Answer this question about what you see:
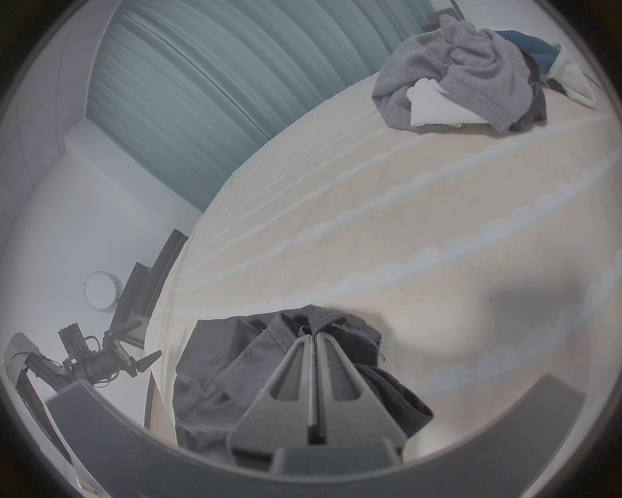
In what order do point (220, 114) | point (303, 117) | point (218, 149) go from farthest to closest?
point (218, 149) > point (220, 114) > point (303, 117)

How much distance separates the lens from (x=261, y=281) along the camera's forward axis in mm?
206

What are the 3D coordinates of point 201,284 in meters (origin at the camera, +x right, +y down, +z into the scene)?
(-0.258, 0.082, 0.350)

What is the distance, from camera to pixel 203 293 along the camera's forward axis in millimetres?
315

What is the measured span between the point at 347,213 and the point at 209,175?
7.074ft

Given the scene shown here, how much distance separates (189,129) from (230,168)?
0.623m

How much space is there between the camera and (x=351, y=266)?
0.140 metres

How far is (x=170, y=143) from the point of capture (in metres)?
1.331

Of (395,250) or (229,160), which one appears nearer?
(395,250)

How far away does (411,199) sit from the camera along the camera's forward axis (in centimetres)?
13.4

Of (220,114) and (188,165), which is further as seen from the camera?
(188,165)

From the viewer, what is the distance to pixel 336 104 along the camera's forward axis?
0.542 metres

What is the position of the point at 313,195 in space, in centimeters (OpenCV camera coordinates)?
(0.3, -7.9, 23.9)

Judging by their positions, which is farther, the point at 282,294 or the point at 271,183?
the point at 271,183

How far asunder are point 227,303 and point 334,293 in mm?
181

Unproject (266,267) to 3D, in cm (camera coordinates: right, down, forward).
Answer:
(-5.8, 2.4, 21.4)

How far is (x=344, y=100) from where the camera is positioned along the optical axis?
0.536 m

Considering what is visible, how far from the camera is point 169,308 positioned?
461mm

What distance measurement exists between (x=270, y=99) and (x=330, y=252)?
5.006ft

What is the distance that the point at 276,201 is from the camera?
12.19 inches

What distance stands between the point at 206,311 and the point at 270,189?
0.961ft

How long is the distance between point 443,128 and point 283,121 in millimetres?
1462

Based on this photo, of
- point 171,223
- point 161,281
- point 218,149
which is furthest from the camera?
point 171,223
